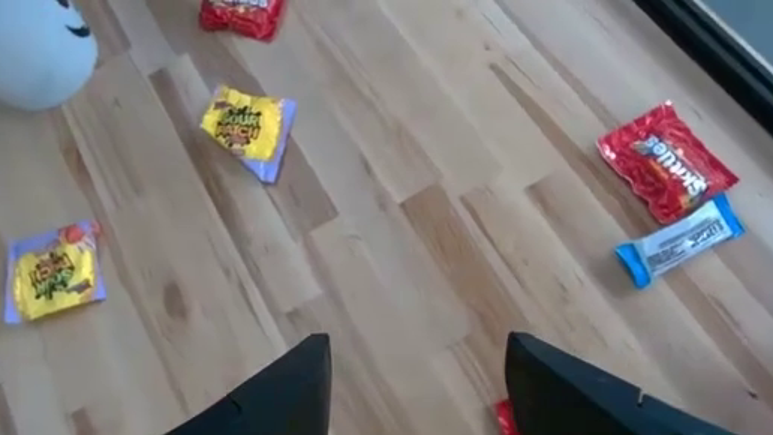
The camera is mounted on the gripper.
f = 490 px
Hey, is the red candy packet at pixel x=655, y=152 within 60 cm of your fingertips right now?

Yes

